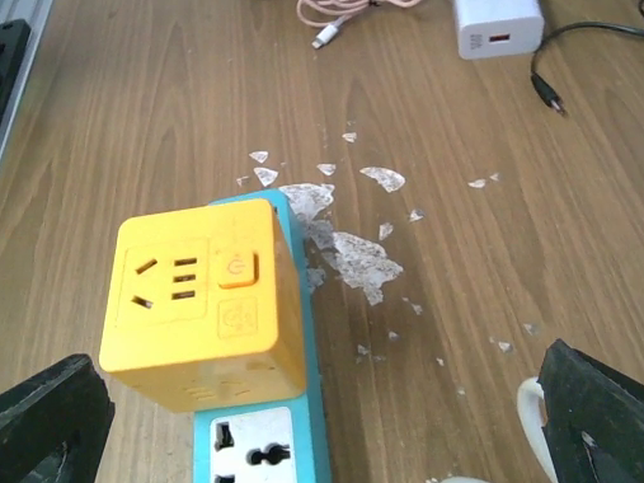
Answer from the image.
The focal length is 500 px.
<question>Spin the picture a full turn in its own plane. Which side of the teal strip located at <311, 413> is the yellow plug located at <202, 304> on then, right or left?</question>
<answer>Left.</answer>
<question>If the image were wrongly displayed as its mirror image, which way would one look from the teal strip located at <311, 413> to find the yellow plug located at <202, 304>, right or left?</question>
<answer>Right.</answer>
